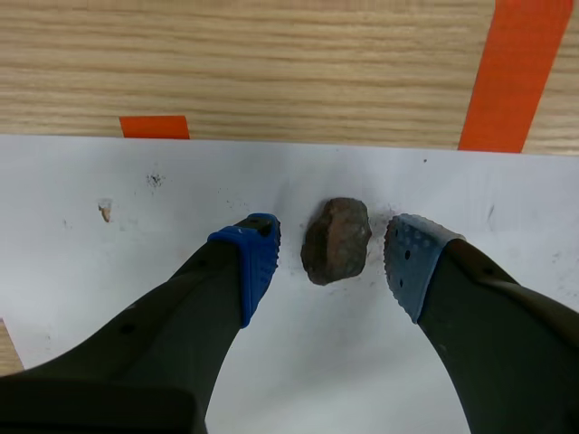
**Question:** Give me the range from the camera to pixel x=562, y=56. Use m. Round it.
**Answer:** 0.10

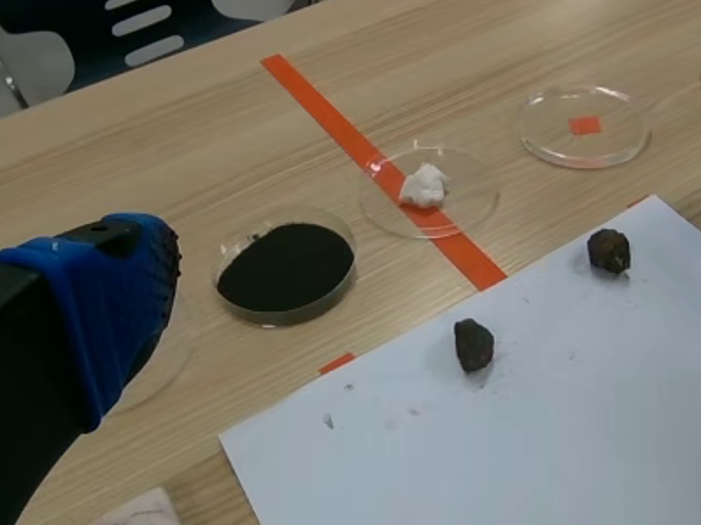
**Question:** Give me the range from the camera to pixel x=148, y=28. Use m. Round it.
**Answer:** 1.22

